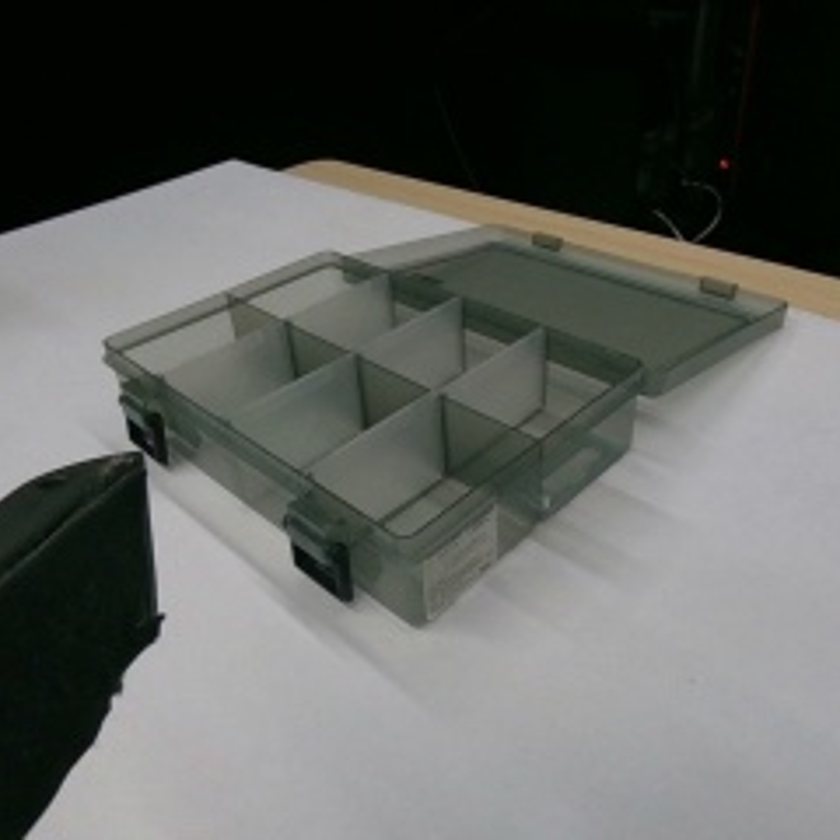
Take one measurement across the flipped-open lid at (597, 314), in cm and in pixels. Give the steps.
Actual size ≈ 20.3 cm
Edges: (363, 254), (728, 349)
Size in the image = √((728 - 363)² + (349 - 254)²) = 377 px
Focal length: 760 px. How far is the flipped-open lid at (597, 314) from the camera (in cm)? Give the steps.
Depth = focal length × actual size / size in the image = 760 × 20.3 / 377 = 40.9 cm
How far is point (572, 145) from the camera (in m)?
1.30
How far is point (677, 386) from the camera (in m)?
0.34
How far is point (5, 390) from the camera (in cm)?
39.2
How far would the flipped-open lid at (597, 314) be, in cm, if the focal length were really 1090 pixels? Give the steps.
Depth = focal length × actual size / size in the image = 1090 × 20.3 / 377 = 58.7 cm
